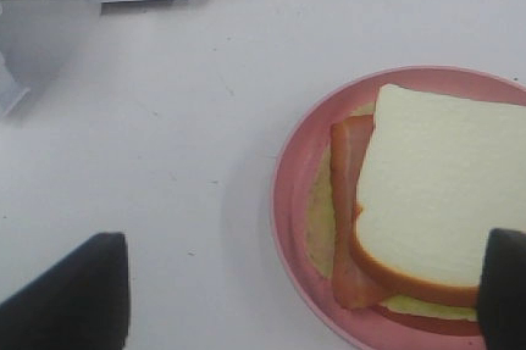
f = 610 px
fingertip approach offset of the sandwich at (450,189)	0.205 m
the sandwich at (450,189) offset from gripper (L/R)	Right by 0.087 m
